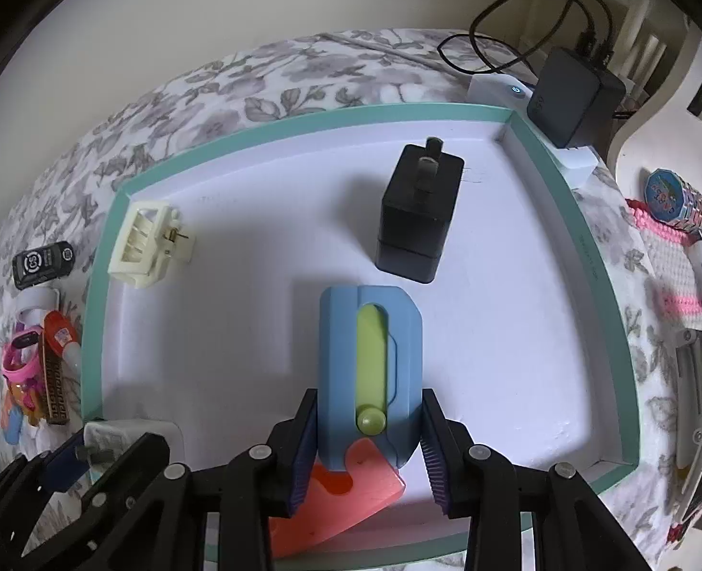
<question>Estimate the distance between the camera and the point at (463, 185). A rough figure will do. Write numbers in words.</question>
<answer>seventeen centimetres</answer>
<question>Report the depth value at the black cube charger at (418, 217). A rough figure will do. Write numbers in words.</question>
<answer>ten centimetres</answer>
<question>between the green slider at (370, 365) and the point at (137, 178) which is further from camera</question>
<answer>the point at (137, 178)</answer>
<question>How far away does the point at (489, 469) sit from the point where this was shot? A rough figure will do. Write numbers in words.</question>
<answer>six centimetres</answer>
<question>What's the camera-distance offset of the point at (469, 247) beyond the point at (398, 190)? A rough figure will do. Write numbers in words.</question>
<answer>five centimetres</answer>
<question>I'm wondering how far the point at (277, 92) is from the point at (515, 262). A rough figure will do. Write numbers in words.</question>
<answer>twenty-five centimetres</answer>
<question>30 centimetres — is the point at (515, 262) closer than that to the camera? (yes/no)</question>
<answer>yes</answer>
